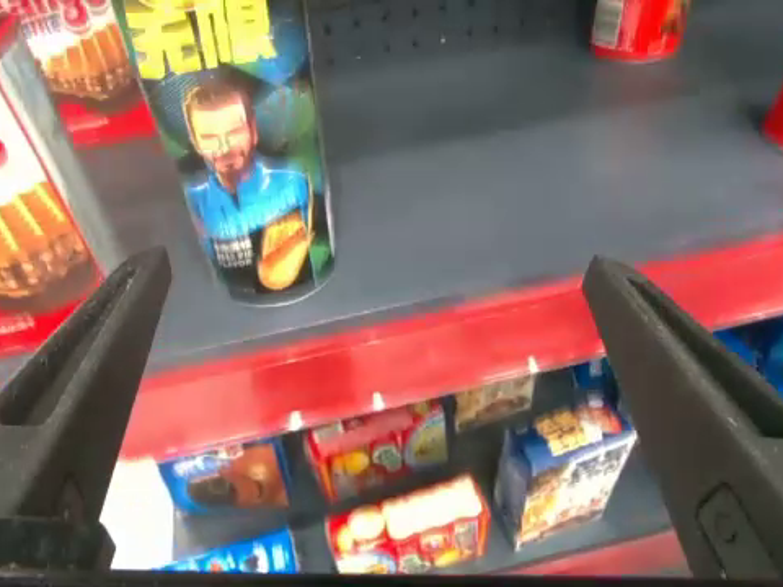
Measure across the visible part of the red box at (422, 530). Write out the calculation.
Physical span ~ 14.1 cm
Opposite edges: (334, 557), (488, 511)
Span in the image = sqrt((488 - 334)**2 + (557 - 511)**2) = 161 px
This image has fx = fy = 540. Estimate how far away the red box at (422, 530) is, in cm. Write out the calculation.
Depth = focal length * physical span / span in the image = 540 * 14.1 / 161 = 47.3 cm
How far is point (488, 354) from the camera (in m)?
0.247
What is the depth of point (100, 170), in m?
0.366
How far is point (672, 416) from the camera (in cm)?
9.2
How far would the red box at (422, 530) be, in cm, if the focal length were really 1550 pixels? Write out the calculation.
Depth = focal length * physical span / span in the image = 1550 * 14.1 / 161 = 135.7 cm
